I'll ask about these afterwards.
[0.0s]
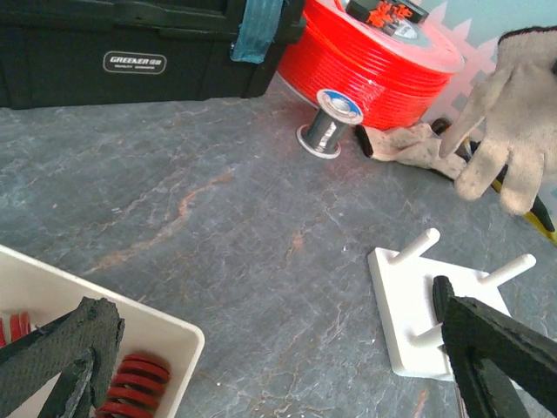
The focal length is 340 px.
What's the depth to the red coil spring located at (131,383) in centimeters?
18.4 centimetres.
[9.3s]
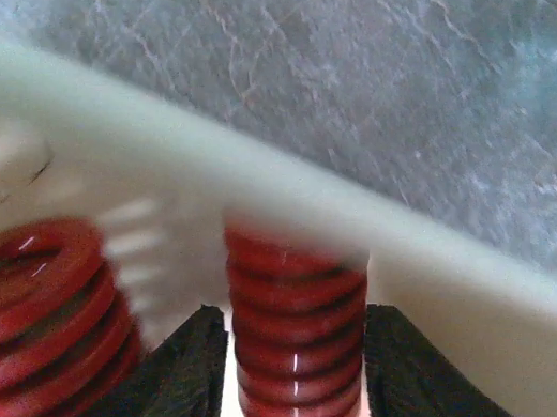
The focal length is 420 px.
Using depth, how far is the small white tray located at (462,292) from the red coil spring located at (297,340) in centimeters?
7.0 centimetres.
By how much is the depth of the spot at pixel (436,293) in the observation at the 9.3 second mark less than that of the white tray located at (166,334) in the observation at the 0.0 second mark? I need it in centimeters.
5.2 centimetres.
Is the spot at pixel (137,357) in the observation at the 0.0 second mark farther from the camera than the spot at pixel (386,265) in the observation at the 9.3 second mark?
Yes.
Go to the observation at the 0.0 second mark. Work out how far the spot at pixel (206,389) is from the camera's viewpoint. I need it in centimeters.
22.5 centimetres.
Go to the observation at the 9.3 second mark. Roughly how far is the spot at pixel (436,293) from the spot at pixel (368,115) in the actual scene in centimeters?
6.2 centimetres.
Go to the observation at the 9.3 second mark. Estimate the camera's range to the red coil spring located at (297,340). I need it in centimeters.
8.7 centimetres.
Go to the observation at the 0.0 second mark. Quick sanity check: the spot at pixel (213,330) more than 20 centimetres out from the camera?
Yes.
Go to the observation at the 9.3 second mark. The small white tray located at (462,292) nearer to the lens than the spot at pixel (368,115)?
No.
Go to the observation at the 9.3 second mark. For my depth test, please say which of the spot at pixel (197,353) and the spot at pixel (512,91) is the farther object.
The spot at pixel (512,91).
